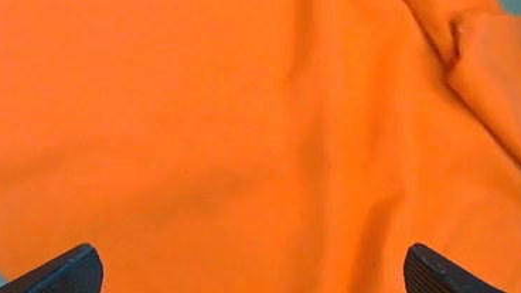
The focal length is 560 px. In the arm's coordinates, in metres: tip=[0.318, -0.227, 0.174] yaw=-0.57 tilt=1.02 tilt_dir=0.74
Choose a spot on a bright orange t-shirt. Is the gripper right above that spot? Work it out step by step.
Bright orange t-shirt: at (222, 62)
Going straight down, the gripper lands at: (149, 248)
Error right in the picture ≈ 0.038 m
Error up in the picture ≈ 0.103 m
Picture right, in the arm's axes = (cos(yaw), sin(yaw)) = (cos(-0.57), sin(-0.57)) = (0.842, -0.540)
Picture up, in the arm's axes = (-sin(yaw), cos(yaw)) = (0.540, 0.842)
Move = error right × picture right + error up × picture up = 0.038 × (0.842, -0.540) + 0.103 × (0.540, 0.842) = (0.088, 0.066) m
New position = tip + move = (0.318, -0.227) + (0.088, 0.066) = (0.406, -0.161) m
Length of the move = √(0.088² + 0.066²) = 0.110 m
Lined up (within 0.02 m)? 0.110 ≥ 0.02, so no
